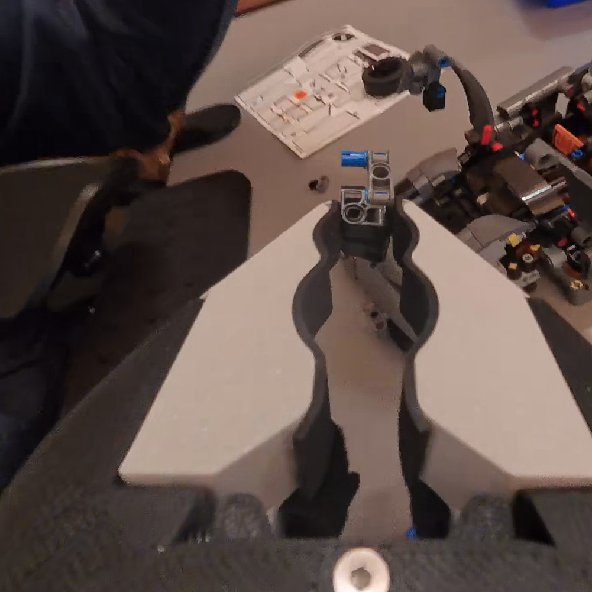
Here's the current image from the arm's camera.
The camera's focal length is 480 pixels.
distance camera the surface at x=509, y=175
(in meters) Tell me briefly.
Along the camera's viewing axis, the surface at x=509, y=175 is 0.228 meters out.
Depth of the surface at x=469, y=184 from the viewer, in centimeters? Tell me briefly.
The surface at x=469, y=184 has a depth from the camera of 24.5 centimeters.
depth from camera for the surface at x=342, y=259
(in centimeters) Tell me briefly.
The camera sees the surface at x=342, y=259 at a depth of 30.1 centimeters.
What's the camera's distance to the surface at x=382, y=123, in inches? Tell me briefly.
The depth of the surface at x=382, y=123 is 14.5 inches.
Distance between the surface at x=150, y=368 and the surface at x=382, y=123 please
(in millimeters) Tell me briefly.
The 3D distance between the surface at x=150, y=368 and the surface at x=382, y=123 comes to 336 millimeters.
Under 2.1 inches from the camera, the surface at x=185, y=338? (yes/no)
No
